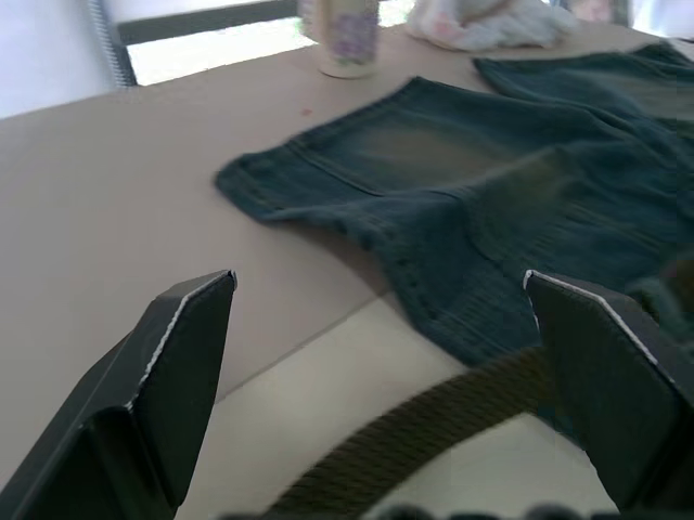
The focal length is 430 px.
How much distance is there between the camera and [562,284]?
9.0cm

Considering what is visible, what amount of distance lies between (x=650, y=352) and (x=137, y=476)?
79mm

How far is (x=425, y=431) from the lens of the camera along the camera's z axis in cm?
14.1

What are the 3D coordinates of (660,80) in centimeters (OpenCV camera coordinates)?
(35.0, -20.0, 46.9)

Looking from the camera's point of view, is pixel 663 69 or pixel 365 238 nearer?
pixel 365 238

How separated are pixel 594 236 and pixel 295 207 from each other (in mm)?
188

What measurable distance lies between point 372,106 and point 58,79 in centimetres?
45.1

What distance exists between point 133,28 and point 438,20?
41.9 cm

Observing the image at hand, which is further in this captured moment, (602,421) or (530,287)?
(530,287)

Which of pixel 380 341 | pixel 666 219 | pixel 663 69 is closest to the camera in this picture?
pixel 380 341

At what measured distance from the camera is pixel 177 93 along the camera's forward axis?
437mm

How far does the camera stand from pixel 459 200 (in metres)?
0.265

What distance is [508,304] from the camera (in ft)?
0.725

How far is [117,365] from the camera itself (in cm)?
6.4

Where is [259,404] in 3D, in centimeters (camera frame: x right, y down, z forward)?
(-3.7, 6.1, 18.2)

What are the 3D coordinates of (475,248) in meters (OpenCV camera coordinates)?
(0.077, -0.007, 0.254)

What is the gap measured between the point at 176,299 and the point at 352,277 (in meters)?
0.166

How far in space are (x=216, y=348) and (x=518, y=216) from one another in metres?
0.240

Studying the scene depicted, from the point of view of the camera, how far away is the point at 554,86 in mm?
448

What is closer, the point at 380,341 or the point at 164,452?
the point at 164,452

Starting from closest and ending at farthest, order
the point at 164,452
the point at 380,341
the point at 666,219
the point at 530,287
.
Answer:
the point at 164,452, the point at 530,287, the point at 380,341, the point at 666,219

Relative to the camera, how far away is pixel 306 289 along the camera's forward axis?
232 millimetres

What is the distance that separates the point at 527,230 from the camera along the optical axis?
0.881ft
